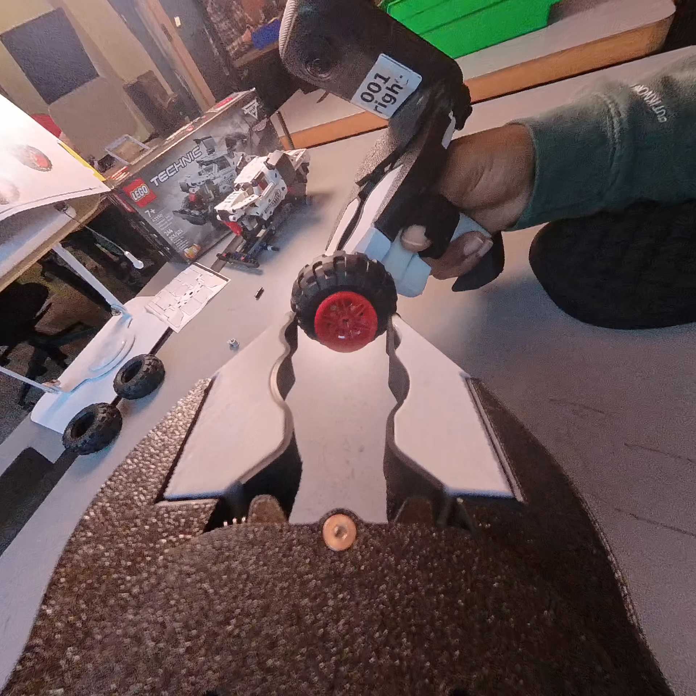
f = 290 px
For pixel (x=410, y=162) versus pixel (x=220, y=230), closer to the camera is pixel (x=410, y=162).
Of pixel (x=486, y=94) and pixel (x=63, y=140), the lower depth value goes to pixel (x=486, y=94).
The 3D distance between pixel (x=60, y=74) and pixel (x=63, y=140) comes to 40.9 centimetres.
